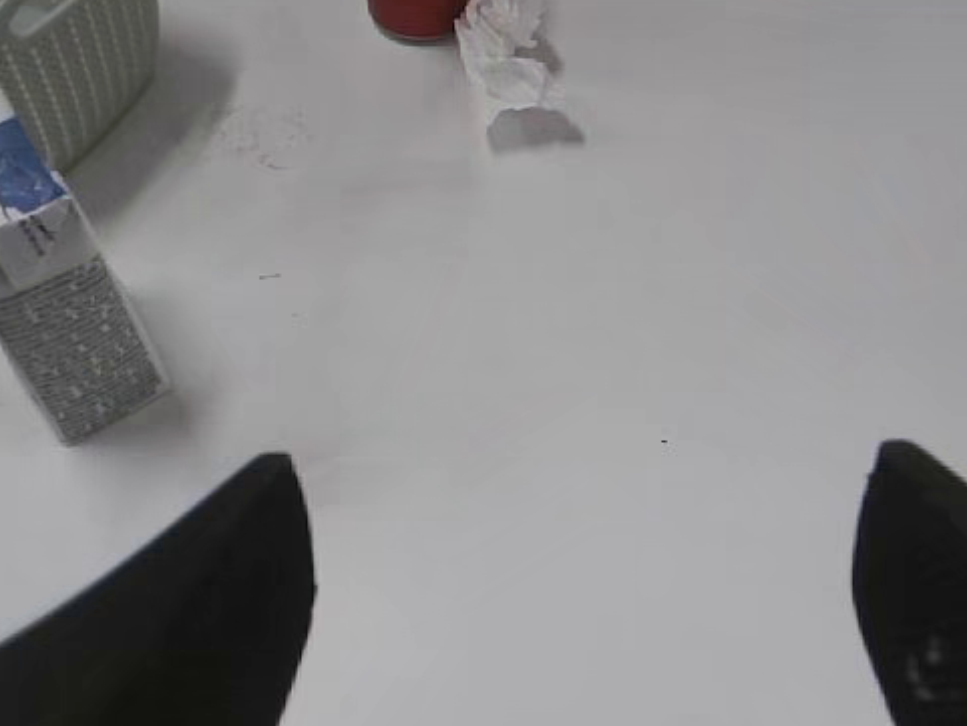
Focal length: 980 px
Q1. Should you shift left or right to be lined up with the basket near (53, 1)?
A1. left

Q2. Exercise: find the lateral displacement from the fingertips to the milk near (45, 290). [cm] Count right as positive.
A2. -16.0

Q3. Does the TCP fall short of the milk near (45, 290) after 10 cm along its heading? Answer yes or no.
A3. Yes

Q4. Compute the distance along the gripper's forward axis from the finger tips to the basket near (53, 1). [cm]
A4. 30.1

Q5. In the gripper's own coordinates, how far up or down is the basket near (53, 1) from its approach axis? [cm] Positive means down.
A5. -2.8

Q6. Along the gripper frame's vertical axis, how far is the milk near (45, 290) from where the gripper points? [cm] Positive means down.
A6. 4.1

